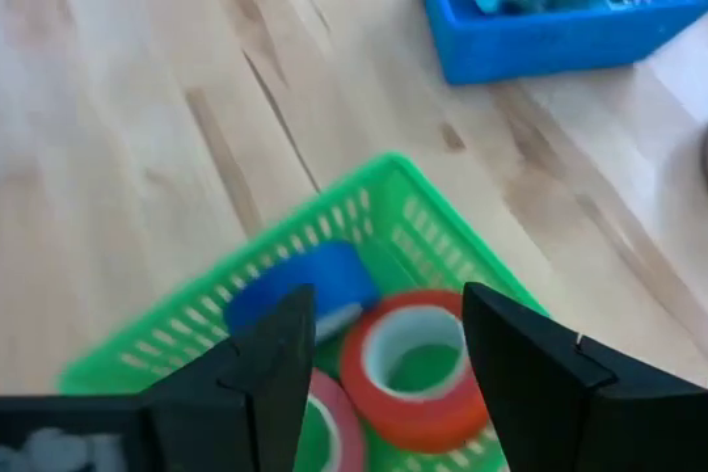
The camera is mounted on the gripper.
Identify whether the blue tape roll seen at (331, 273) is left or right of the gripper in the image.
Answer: left
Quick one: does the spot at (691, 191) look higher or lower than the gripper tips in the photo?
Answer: higher
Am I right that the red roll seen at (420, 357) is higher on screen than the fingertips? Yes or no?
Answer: no
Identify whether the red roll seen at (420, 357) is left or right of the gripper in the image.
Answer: right
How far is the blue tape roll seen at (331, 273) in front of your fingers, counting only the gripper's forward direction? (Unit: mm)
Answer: approximately 47 millimetres
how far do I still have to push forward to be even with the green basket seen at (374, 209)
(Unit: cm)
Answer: approximately 8.9 centimetres
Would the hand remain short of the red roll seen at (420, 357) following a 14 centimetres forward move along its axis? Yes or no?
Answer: no
